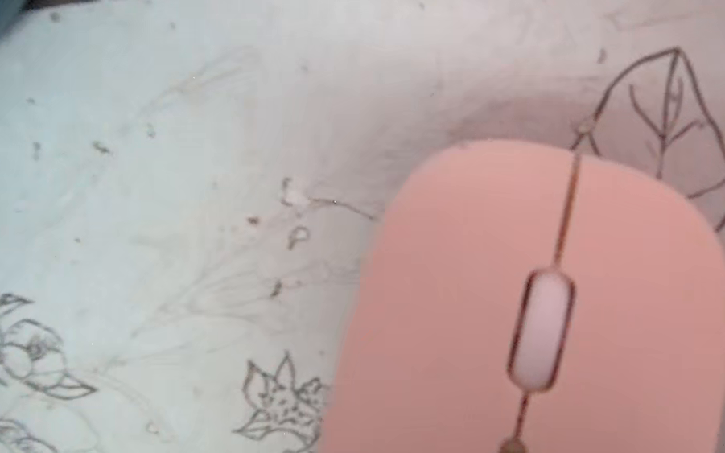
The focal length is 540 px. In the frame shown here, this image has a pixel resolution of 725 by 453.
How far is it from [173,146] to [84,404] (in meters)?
0.053

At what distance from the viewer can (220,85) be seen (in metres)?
0.107

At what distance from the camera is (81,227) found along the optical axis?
0.119 metres

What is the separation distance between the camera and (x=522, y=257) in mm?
74

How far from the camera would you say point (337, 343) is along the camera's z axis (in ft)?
0.345

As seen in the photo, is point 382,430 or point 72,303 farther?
point 72,303

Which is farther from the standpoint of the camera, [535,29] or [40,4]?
[40,4]

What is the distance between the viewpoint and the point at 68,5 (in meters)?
0.115

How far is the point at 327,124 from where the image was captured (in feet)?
0.333

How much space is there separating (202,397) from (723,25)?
0.375 ft

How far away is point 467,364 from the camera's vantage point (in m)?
0.075

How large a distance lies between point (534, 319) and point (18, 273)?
10.4cm

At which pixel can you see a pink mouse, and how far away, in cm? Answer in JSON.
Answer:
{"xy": [519, 397], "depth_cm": 7.3}

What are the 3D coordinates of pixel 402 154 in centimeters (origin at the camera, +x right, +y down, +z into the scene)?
(0.8, -1.2, 9.8)

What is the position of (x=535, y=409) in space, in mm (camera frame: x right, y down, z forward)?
(24, 24, 72)

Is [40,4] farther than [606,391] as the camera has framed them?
Yes

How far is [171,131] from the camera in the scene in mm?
111

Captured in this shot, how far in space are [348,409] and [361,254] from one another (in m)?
0.029
